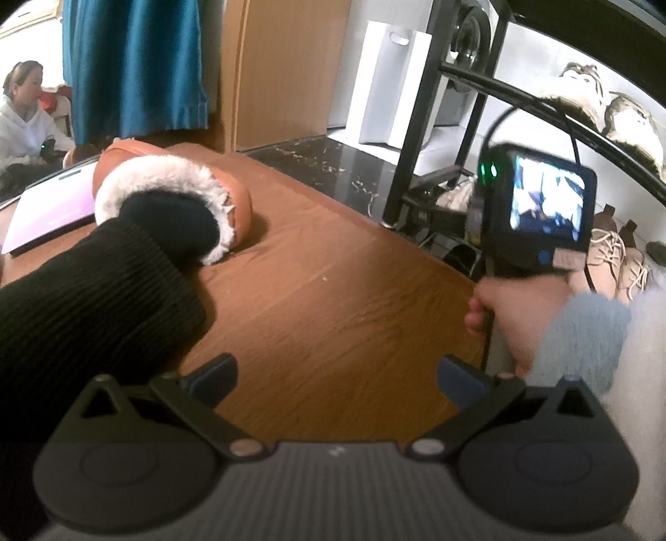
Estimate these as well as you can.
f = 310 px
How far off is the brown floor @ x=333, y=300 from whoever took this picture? 0.324 m.
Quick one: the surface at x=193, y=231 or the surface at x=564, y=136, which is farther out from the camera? the surface at x=564, y=136
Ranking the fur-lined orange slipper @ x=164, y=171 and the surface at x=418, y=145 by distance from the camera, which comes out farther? The surface at x=418, y=145.
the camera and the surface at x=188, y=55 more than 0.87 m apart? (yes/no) No.
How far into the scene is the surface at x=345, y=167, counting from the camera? Looks like 0.612 m.
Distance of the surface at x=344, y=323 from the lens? I'd estimate 0.303 m.
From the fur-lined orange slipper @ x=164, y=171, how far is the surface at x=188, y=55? It's about 0.393 m.
